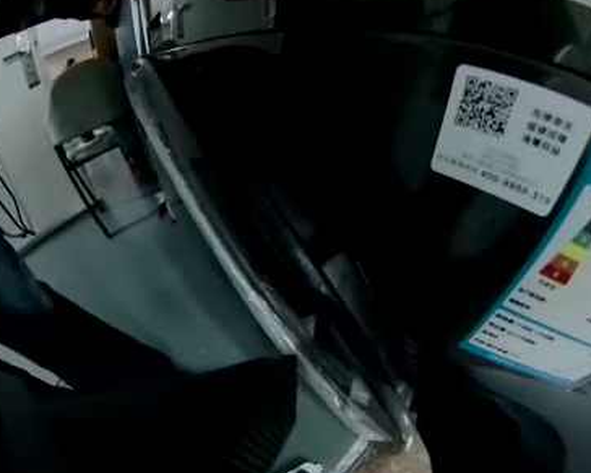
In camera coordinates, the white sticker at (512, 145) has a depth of 0.045 m.
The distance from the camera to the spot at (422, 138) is 0.064 m.
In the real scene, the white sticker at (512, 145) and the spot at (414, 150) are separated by 0.029 m, point to point.
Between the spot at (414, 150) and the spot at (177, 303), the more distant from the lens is the spot at (177, 303).
